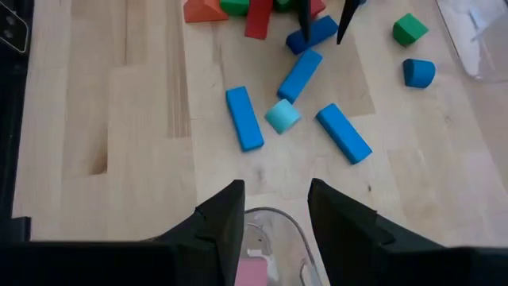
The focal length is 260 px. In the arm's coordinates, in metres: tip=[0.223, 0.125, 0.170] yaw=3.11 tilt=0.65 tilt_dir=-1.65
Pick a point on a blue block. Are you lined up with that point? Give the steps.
Blue block: at (332, 119)
Going straight down, the gripper lands at: (261, 207)
Offset right in the picture ≈ 0.085 m
Offset up in the picture ≈ 0.103 m
Picture right, in the arm's axes = (cos(yaw), sin(yaw)) = (cos(3.11), sin(3.11)) = (-1.000, 0.032)
Picture up, in the arm's axes = (-sin(yaw), cos(yaw)) = (-0.032, -1.000)
Move = offset right · picture right + offset up · picture up = 0.085 · (-1.000, 0.032) + 0.103 · (-0.032, -1.000) = (-0.088, -0.100) m
Target = tip + move = (0.223, 0.125) + (-0.088, -0.100) = (0.135, 0.025) m
Length of the move = √((-0.088)² + (-0.100)²) = 0.133 m
Lined up (within 0.02 m)? 0.133 ≥ 0.02, so no
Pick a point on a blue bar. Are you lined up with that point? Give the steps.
Blue bar: at (297, 79)
Going straight down, the gripper lands at: (261, 207)
Offset right in the picture ≈ 0.045 m
Offset up in the picture ≈ 0.155 m
Picture right, in the arm's axes = (cos(yaw), sin(yaw)) = (cos(3.11), sin(3.11)) = (-1.000, 0.032)
Picture up, in the arm's axes = (-sin(yaw), cos(yaw)) = (-0.032, -1.000)
Move = offset right · picture right + offset up · picture up = 0.045 · (-1.000, 0.032) + 0.155 · (-0.032, -1.000) = (-0.050, -0.154) m
Target = tip + move = (0.223, 0.125) + (-0.050, -0.154) = (0.173, -0.029) m
Length of the move = √((-0.050)² + (-0.154)²) = 0.162 m
Lined up (within 0.02 m)? 0.162 ≥ 0.02, so no
